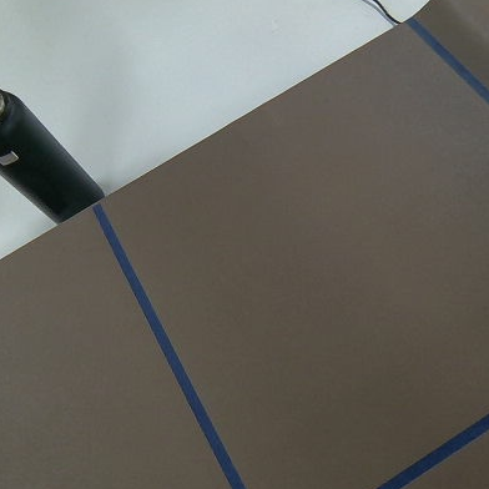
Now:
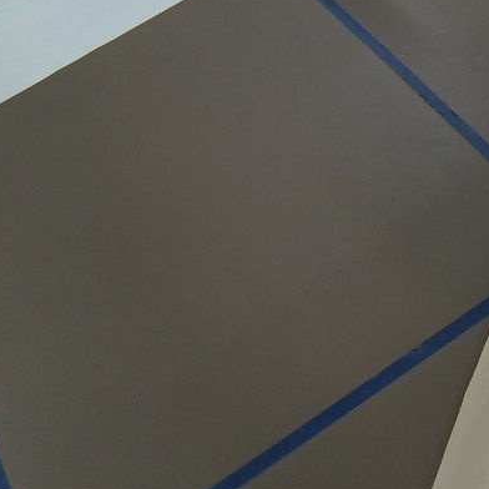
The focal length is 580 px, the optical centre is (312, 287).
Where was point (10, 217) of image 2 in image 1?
[204, 251]
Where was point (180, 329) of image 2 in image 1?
[356, 350]
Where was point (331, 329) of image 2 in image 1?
[481, 355]
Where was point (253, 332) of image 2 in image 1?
[417, 355]
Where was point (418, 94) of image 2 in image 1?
out of view
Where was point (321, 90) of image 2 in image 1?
[459, 150]
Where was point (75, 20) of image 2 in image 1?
[211, 60]
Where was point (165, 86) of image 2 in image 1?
[324, 141]
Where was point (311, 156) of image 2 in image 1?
[455, 208]
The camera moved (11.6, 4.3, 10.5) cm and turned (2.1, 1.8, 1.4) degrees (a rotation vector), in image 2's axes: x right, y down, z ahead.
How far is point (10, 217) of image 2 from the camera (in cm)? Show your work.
Match in image 1: (204, 251)
Lens distortion: small
With the camera's turn undone = (204, 251) rotated by (-2.1, -1.8, -1.4) degrees = (185, 275)
Disparity in x = 185 - 10 = 175 px
Pixels from centre = 185 - 312 = -127 px
Depth = (focal length × move right - pixels from centre × move ahead) / disparity = (580 × 11.6 - (-127) × 10.5) / 175 = (6728 - (-1333.5)) / 175 = 8061.5 / 175 = 46.1 cm
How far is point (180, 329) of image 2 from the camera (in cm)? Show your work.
Match in image 1: (356, 350)
Lens distortion: small
With the camera's turn undone = (356, 350) rotated by (-2.1, -1.8, -1.4) degrees = (340, 371)
Disparity in x = 340 - 180 = 160 px
Pixels from centre = 340 - 312 = 28 px
Depth = (focal length × move right - pixels from centre × move ahead) / disparity = (580 × 11.6 - 28 × 10.5) / 160 = (6728 - 294) / 160 = 6434 / 160 = 40.2 cm
